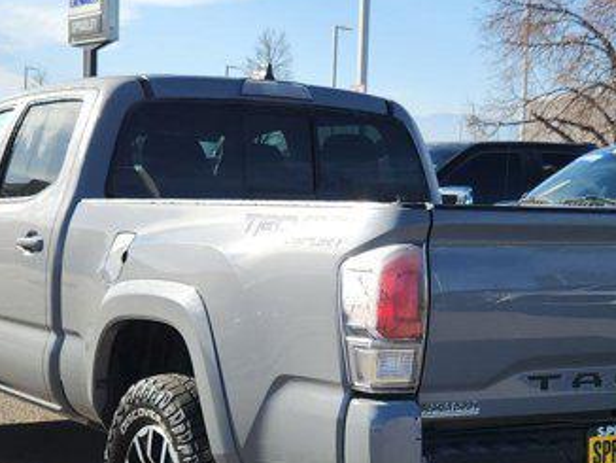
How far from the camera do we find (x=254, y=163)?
519 cm

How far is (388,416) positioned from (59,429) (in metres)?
4.38

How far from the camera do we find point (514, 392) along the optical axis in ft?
11.0

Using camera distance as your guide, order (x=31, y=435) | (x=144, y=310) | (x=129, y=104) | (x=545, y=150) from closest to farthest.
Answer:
(x=144, y=310)
(x=129, y=104)
(x=31, y=435)
(x=545, y=150)

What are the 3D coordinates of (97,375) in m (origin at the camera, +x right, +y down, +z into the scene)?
(-0.79, 0.54, 4.42)

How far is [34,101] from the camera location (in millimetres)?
5601

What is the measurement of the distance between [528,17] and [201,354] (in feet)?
93.8

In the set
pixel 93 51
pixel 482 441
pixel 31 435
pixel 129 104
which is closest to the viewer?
pixel 482 441

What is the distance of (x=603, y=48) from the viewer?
100 feet

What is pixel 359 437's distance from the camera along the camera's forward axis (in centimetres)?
316

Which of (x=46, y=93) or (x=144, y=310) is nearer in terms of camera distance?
(x=144, y=310)

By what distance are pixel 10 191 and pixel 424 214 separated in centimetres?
283

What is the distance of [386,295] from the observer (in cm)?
316

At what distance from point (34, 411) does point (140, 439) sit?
3.81 metres

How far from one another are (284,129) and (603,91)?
87.5ft

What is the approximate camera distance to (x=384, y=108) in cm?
556

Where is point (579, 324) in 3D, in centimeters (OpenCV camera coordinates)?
(80, 27, 345)

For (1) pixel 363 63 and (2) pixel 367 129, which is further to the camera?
(1) pixel 363 63

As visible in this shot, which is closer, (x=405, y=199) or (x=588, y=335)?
(x=588, y=335)

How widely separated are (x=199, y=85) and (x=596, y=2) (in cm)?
2741

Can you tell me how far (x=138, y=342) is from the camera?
448 centimetres

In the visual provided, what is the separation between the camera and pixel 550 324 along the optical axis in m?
3.40

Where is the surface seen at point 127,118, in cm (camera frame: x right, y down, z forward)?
(-74, -46, 495)
